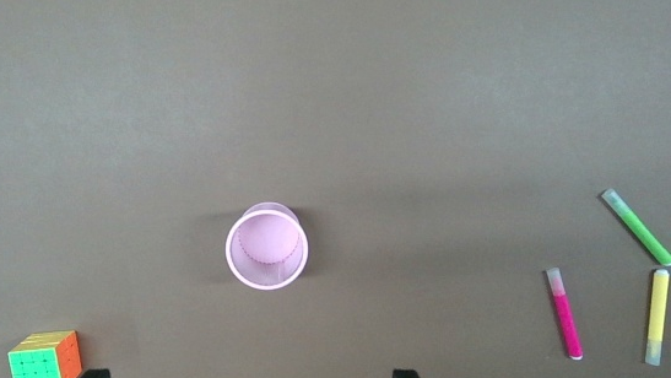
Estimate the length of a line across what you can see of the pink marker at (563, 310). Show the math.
Real size ≈ 13.1 cm
Opposite edges: (552, 269), (577, 359)
Size in pixels = √((577 − 552)² + (359 − 269)²) = 93 px
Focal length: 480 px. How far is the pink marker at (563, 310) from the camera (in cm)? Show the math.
Depth = focal length × real size / size in pixels = 480 × 13.1 / 93 = 67.6 cm
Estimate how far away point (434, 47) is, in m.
0.584
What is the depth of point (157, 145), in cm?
60.1
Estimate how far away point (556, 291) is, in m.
0.627
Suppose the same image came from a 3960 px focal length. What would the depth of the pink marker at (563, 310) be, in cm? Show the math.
Depth = focal length × real size / size in pixels = 3960 × 13.1 / 93 = 557.8 cm
